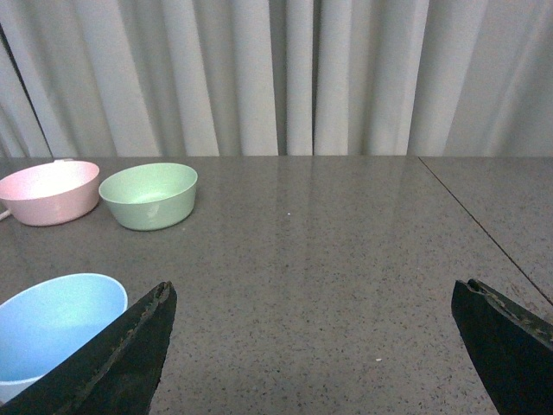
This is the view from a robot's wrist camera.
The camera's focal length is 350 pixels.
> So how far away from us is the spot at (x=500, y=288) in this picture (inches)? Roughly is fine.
The camera is separated from the spot at (x=500, y=288) by 13 in.
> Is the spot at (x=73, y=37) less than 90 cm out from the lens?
Yes
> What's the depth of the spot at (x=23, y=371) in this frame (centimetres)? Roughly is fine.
From where the picture was taken, the spot at (x=23, y=371) is about 21 cm away.
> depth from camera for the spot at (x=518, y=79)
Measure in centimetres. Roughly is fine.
The spot at (x=518, y=79) has a depth from the camera of 59 cm.
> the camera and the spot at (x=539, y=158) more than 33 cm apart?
Yes
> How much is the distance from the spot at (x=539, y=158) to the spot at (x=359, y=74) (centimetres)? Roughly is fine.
As the crow flies, the spot at (x=539, y=158) to the spot at (x=359, y=74) is 36 cm.
